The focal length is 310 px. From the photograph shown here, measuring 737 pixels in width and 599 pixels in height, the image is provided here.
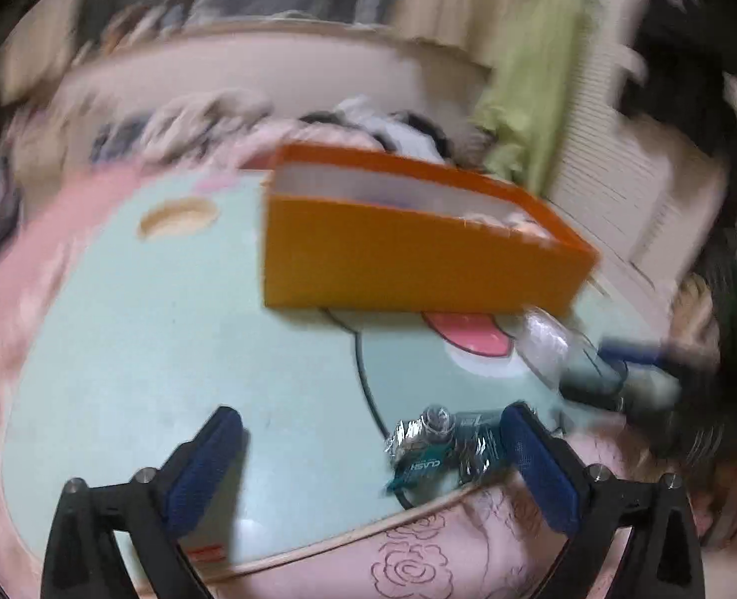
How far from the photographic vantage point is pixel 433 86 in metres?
1.194

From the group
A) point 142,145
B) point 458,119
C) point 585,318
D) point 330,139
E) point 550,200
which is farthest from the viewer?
point 458,119

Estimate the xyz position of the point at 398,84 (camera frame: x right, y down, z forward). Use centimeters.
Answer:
(13.7, -100.1, 116.4)

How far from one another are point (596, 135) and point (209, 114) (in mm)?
1437

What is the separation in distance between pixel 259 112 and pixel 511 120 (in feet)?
3.211

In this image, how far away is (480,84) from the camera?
1209 mm

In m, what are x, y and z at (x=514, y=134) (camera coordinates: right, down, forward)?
(0.547, -0.635, 0.943)

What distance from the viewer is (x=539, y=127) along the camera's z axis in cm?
86.5

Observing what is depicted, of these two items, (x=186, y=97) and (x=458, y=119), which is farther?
(x=458, y=119)

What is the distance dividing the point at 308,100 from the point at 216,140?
442 mm

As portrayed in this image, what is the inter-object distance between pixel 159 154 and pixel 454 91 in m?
1.338

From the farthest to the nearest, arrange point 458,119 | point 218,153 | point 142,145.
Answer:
point 458,119 > point 142,145 > point 218,153

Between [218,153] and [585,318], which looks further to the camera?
[218,153]

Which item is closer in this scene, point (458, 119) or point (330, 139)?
point (330, 139)

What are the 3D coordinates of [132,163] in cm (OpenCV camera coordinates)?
(-89.3, -53.4, 81.9)

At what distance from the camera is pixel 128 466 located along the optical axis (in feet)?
0.212

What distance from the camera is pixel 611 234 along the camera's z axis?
0.762 metres

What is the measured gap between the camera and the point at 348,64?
1.063 meters

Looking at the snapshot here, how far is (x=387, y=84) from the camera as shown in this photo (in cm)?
115.4

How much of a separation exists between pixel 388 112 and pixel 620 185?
1.020m

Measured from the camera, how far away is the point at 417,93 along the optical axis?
1.203 meters

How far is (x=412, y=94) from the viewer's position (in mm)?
1201

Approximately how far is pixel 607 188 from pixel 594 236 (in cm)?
18.2
